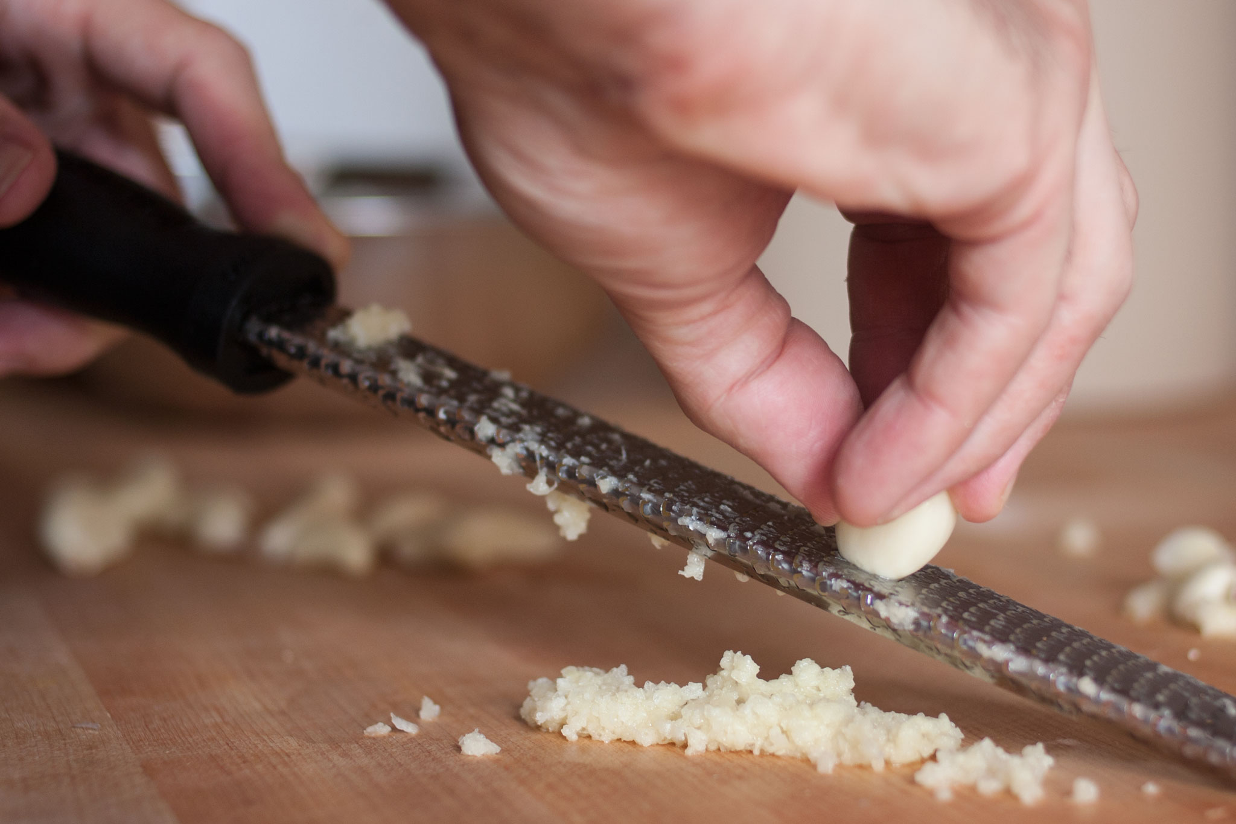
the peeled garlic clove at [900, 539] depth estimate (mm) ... 246
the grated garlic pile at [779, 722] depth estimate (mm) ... 249
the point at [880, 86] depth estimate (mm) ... 196
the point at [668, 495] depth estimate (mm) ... 262
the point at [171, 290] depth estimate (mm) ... 299
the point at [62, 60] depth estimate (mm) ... 363
